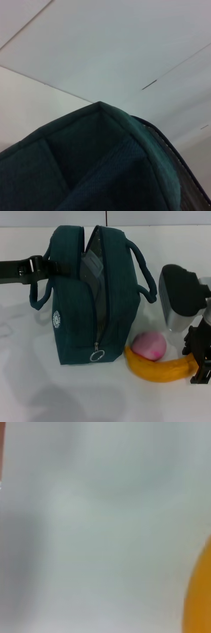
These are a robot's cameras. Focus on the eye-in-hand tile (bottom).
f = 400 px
Input: From the camera, how far is the surface at (141, 508)?
[A] 0.224 meters
[B] 0.082 meters
[C] 0.049 meters
[D] 0.135 meters
Output: A
Input: What's the depth of the surface at (163, 527) in this frame?
[A] 0.392 meters
[B] 0.219 meters
Output: B
Input: Camera distance of the surface at (140, 621)?
[A] 0.212 meters
[B] 0.380 meters
Output: A
Input: Distance of the surface at (49, 497) from the lens?
[A] 0.077 meters
[B] 0.238 meters
[C] 0.044 meters
[D] 0.136 meters
Output: B
Input: How much distance separates the camera from the surface at (169, 613)?
[A] 0.055 meters
[B] 0.209 meters
[C] 0.108 meters
Output: B
